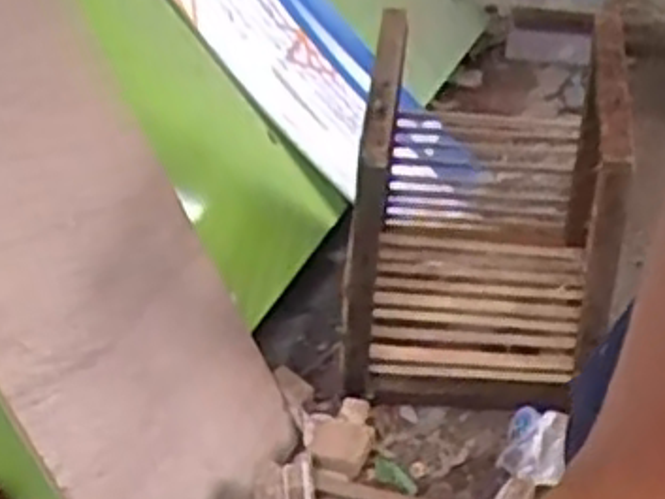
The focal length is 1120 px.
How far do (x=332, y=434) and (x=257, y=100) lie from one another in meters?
0.448

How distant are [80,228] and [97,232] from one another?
3.1 centimetres

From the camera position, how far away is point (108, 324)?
3.452 ft

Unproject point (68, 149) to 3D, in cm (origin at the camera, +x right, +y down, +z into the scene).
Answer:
(-23.8, -9.0, 104.6)

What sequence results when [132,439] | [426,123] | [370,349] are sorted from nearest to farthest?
[132,439]
[370,349]
[426,123]

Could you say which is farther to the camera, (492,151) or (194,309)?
(492,151)

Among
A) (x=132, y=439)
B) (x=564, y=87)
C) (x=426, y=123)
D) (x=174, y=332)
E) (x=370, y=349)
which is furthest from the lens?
(x=564, y=87)

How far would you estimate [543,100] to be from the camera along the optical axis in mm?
2304

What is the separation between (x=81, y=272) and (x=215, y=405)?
0.228m

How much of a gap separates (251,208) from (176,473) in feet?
1.584

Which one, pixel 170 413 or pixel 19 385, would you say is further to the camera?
pixel 170 413

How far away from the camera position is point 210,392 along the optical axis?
3.853 ft

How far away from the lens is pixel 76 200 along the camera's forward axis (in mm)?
1033

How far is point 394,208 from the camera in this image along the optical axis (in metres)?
1.456

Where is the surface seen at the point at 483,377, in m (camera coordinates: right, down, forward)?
(0.182, 0.155, 1.333)

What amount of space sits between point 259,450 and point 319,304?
0.938 feet

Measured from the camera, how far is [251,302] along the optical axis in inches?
60.20

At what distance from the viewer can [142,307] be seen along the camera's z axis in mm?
1111

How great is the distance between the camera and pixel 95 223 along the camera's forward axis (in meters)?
1.063

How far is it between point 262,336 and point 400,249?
215 millimetres

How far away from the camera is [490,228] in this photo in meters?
1.552

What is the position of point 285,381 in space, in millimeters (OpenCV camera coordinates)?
(-54, 152, 1286)

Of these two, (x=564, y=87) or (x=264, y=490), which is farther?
(x=564, y=87)
